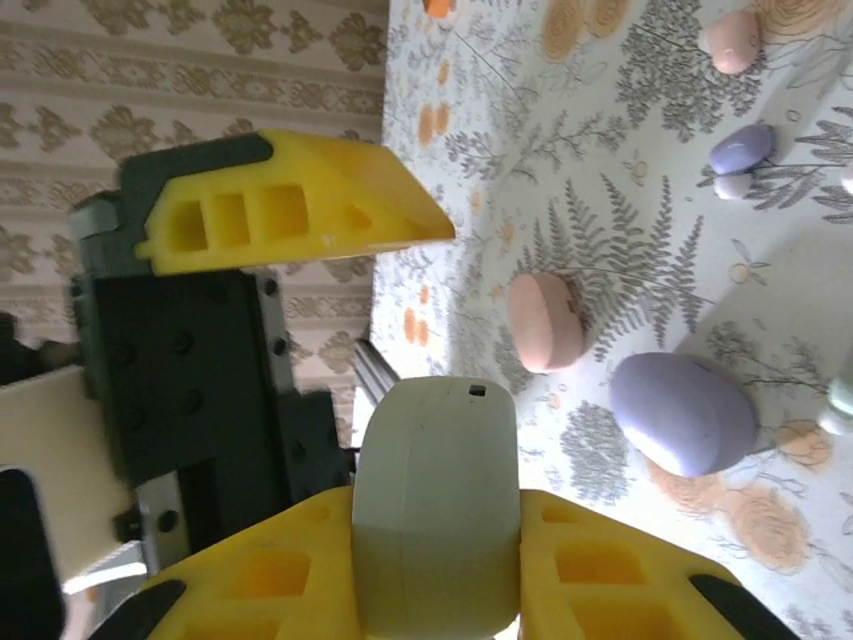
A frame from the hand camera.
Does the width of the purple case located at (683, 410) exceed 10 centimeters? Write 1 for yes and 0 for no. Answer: 0
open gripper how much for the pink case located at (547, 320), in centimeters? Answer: 4.0 centimeters
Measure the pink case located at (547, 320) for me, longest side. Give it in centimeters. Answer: 5.6 centimeters
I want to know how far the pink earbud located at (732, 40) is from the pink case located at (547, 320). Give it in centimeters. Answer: 14.7 centimeters
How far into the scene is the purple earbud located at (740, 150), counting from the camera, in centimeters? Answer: 18.7 centimeters
